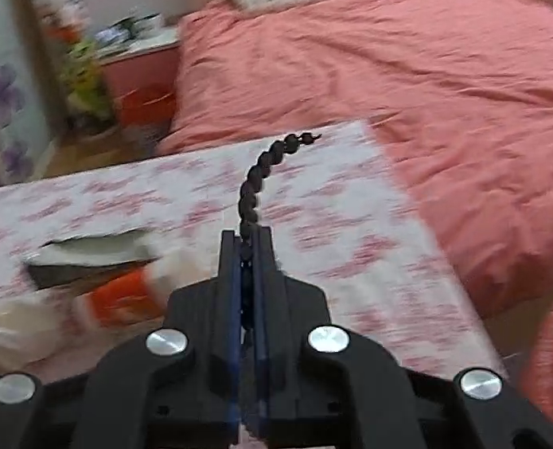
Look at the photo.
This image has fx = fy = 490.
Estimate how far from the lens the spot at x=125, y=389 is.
Around 7.3 cm.
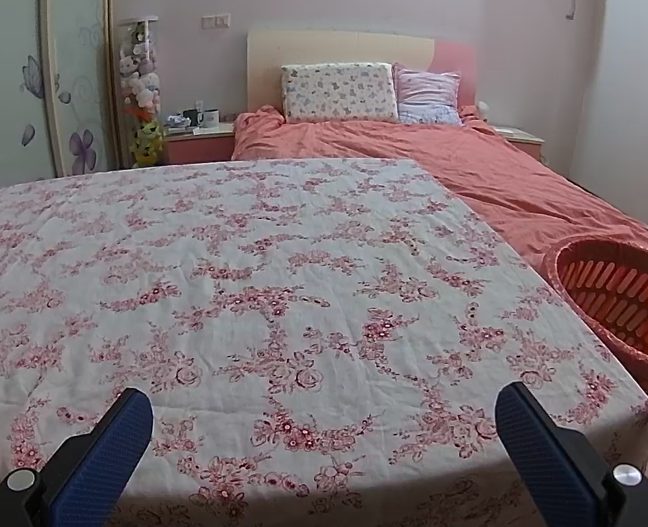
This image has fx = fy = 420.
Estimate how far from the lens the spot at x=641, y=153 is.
Around 220.5 cm.
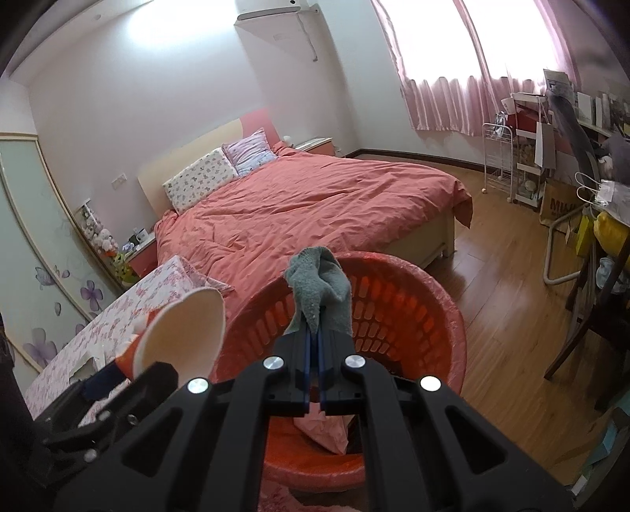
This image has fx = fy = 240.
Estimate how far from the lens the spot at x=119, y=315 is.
Around 39.9 cm.
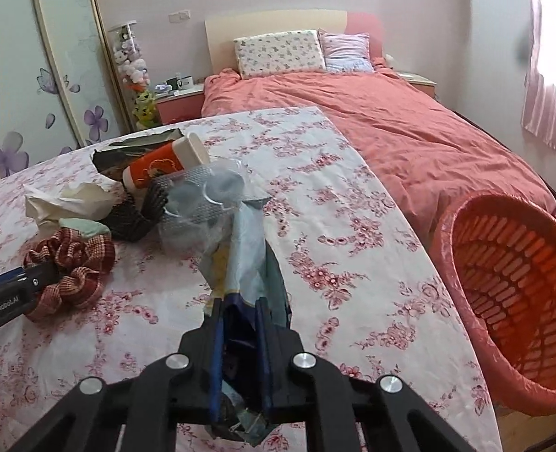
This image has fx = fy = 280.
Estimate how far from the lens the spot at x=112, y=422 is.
Around 5.4 cm.
